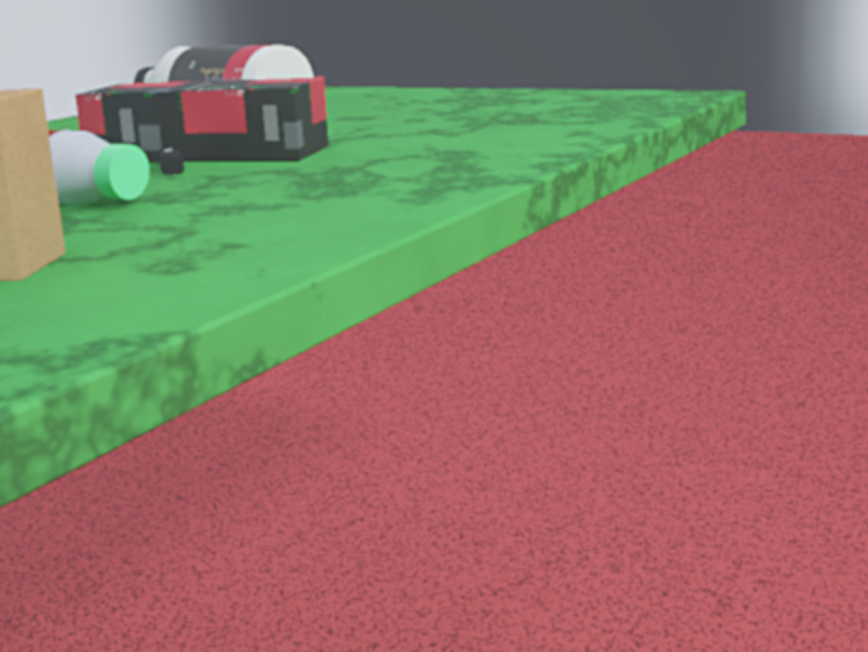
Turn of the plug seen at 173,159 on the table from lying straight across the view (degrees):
73
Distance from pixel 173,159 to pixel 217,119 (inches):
2
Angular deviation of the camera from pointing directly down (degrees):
71
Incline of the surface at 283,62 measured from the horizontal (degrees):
90
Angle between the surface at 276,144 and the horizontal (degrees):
90
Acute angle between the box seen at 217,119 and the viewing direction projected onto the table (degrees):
74
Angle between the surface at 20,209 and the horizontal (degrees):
89
